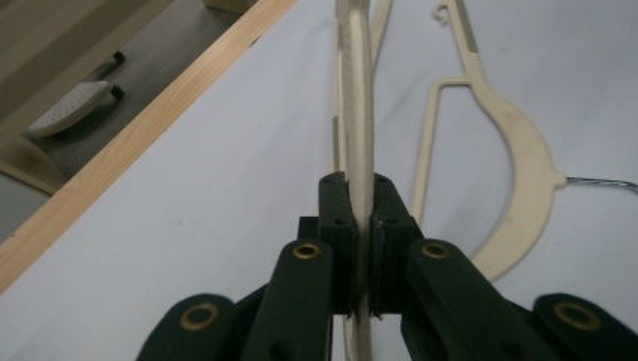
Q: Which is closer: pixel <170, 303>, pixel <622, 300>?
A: Pixel <622, 300>
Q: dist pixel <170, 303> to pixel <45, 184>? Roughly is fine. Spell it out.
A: One hundred twenty-seven centimetres
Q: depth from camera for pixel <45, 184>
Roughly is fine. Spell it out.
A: One hundred fourteen centimetres
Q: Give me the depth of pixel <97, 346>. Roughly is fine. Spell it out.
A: Twenty-one centimetres
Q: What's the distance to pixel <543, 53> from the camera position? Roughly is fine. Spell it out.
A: Twenty-one centimetres
